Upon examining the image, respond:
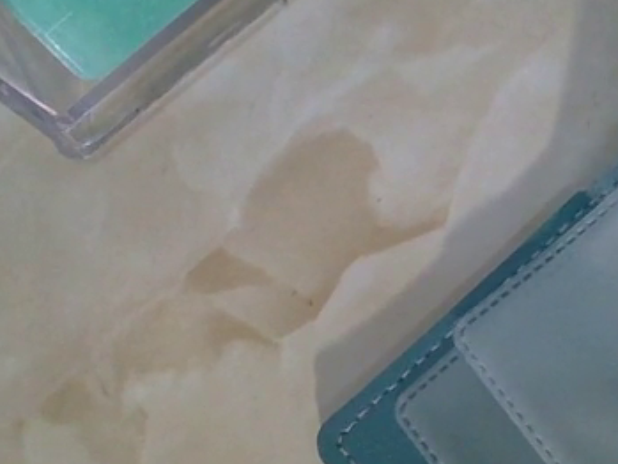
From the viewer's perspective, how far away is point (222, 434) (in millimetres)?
119

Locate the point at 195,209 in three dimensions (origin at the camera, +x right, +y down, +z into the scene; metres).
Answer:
(-0.021, -0.004, 0.127)

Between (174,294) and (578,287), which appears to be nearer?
(578,287)

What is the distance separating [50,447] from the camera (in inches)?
5.03

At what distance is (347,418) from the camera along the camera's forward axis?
11.1 cm

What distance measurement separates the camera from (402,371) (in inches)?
4.23

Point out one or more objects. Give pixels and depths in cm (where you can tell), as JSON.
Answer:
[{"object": "desk", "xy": [340, 20], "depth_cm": 12.5}, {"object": "clear box", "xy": [57, 108]}]

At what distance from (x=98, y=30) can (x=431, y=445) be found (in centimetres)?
8.7

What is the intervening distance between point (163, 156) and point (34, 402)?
0.168 ft

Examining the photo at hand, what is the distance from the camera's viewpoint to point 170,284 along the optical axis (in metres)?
0.13

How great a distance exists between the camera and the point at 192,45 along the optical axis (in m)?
0.13

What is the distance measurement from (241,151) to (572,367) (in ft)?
0.21

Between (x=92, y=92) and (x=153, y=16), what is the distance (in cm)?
1.8

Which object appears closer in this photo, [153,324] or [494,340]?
[494,340]

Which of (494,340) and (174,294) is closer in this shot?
(494,340)

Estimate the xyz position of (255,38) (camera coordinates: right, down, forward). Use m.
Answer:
(-0.010, -0.036, 0.129)

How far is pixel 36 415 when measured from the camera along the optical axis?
0.13m

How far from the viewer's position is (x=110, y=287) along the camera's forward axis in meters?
0.13
